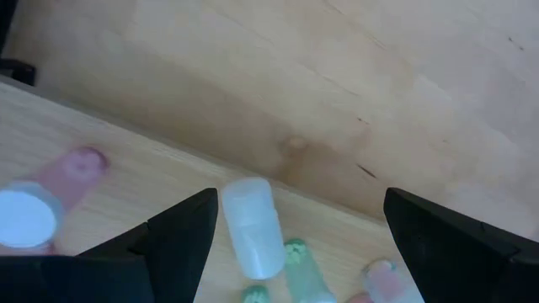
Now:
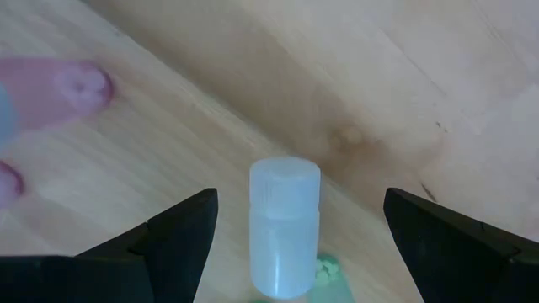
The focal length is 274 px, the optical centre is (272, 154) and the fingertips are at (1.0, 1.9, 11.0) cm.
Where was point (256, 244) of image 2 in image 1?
[238, 246]
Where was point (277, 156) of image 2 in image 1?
[237, 179]
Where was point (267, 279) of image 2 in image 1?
[252, 268]
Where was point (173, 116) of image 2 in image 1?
[156, 170]
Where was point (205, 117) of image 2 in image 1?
[179, 164]
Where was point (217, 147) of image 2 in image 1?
[193, 183]
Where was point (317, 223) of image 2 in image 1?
[277, 221]
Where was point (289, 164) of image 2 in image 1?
[246, 184]
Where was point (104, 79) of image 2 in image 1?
[98, 157]
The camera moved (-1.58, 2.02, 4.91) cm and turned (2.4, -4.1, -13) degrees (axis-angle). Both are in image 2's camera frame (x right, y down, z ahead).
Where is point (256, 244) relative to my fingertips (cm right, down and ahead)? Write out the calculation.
Match in image 1: (238, 246)
Lens distortion: small
With the camera's turn undone = (238, 246) rotated by (-2.4, 4.1, 13) degrees = (236, 250)
Shift in x = 236 − 256 = -20 px
Pixels from centre = 236 − 272 = -36 px
Depth = (focal length × move right − pixels from centre × move ahead) / shift = (274 × (-1.58) − (-36) × 4.91) / (-20) = (-432.92 − (-176.76)) / (-20) = -256.16 / (-20) = 12.8 cm
Right of the camera = (x − centre x) × depth / focal length = (256 − 272) × 12.8 / 274 = -0.7 cm
Down from the camera = (y − centre y) × depth / focal length = (244 − 154) × 12.8 / 274 = 4.2 cm
From the fingertips = (right, down, depth) − fingertips = (-0.7, 4.2, 12.8) − (1.0, 1.9, 11.0) = (-1.7, 2.3, 1.8) cm
Would the fingertips close on that exact spot? no
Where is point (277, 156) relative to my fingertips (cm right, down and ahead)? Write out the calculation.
Match in image 1: (237, 179)
Lens distortion: small
With the camera's turn undone = (237, 179) rotated by (-2.4, 4.1, 13) degrees = (251, 184)
Shift in y = 184 − 156 = 28 px
Pixels from centre = 184 − 154 = 30 px
Depth = (focal length × move down − pixels from centre × move ahead) / shift = (274 × 2.02 − 30 × 4.91) / 28 = (553.48 − 147.3) / 28 = 406.18 / 28 = 14.5 cm
Right of the camera = (x − centre x) × depth / focal length = (277 − 272) × 14.5 / 274 = 0.3 cm
Down from the camera = (y − centre y) × depth / focal length = (156 − 154) × 14.5 / 274 = 0.1 cm
From the fingertips = (right, down, depth) − fingertips = (0.3, 0.1, 14.5) − (1.0, 1.9, 11.0) = (-0.7, -1.8, 3.5) cm
Would the fingertips close on that exact spot? no
